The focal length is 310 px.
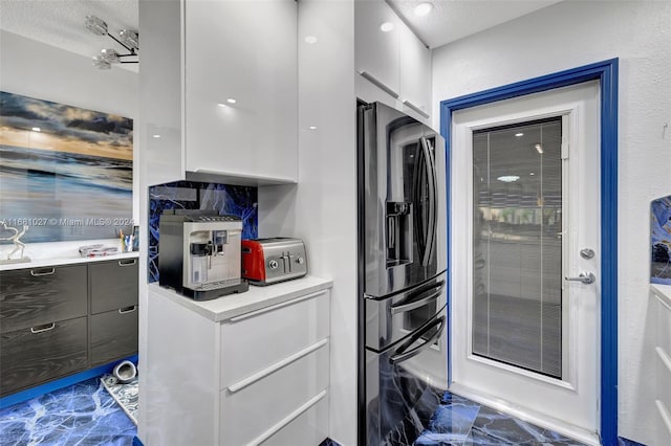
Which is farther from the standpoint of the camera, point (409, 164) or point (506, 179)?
point (506, 179)

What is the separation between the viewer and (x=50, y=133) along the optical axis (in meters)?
2.43

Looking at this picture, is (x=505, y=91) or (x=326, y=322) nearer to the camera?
(x=326, y=322)

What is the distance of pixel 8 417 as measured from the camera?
1.97m

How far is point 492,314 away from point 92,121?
3.58 meters

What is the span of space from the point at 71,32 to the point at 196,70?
74.7 inches

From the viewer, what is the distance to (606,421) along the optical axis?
1678 mm

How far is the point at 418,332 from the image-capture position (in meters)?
1.76

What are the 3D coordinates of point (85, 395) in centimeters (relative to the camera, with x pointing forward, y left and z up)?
(222, 182, -125)

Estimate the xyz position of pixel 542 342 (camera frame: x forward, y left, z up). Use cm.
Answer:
(197, -133, -77)

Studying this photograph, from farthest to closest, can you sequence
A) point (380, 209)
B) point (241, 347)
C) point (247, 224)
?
point (247, 224) > point (380, 209) > point (241, 347)

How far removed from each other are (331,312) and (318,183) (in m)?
0.70

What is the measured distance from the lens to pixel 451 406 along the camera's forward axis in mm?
2051

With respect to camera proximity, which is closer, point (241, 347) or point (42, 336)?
point (241, 347)

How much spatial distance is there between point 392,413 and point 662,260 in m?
1.58

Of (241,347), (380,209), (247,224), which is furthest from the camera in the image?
(247,224)

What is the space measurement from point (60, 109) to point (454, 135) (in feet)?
10.3

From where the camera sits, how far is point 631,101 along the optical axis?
1.64m

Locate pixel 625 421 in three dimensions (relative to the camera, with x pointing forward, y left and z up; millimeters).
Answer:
(1656, -1572, -1078)

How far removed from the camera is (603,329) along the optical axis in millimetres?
1705

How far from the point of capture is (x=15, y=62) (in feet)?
7.59

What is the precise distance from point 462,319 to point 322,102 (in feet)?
5.96

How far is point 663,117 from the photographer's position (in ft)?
5.15
